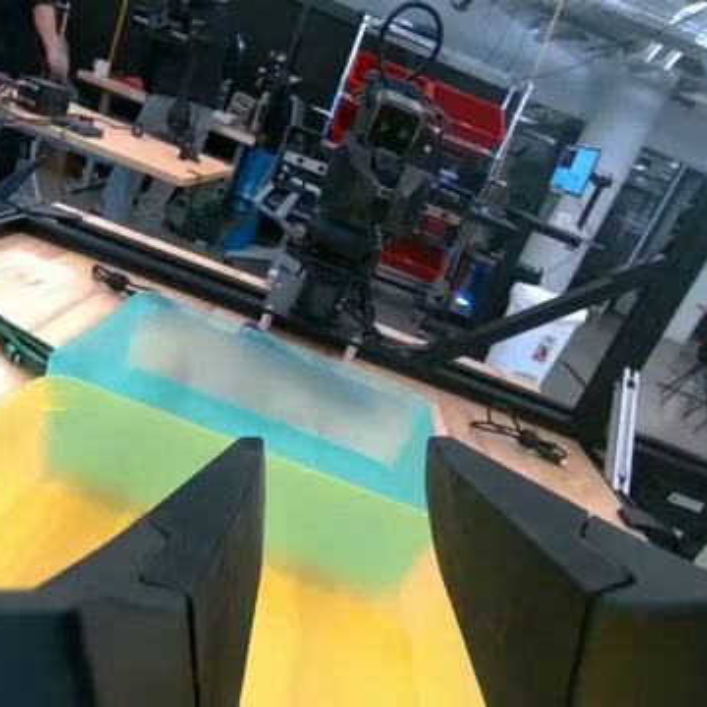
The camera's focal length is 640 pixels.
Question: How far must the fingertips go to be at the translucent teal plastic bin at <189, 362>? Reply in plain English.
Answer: Straight-line range from the fingertips to the translucent teal plastic bin at <189, 362>: 443mm.

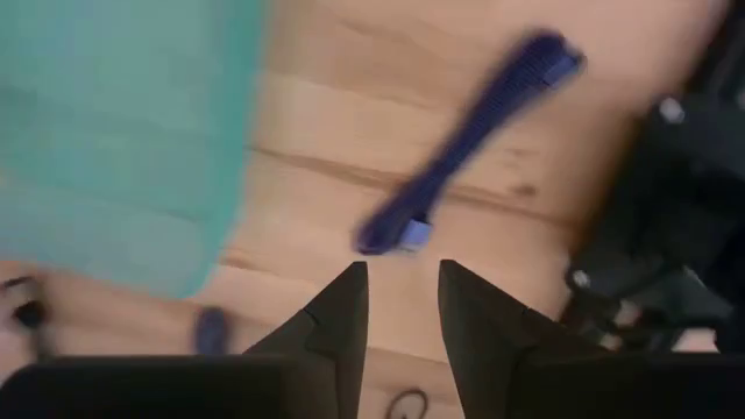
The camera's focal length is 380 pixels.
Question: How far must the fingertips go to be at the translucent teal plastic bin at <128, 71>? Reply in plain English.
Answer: Straight-line range from the fingertips to the translucent teal plastic bin: 213mm.

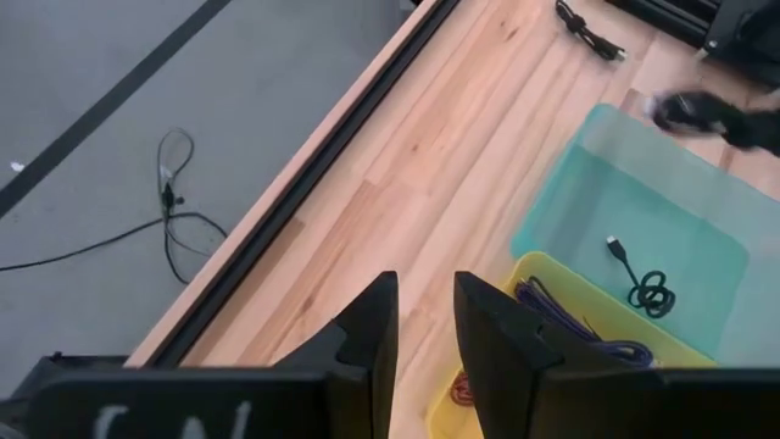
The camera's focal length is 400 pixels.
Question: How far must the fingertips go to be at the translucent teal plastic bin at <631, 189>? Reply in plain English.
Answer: Straight-line range from the fingertips to the translucent teal plastic bin at <631, 189>: 442mm.

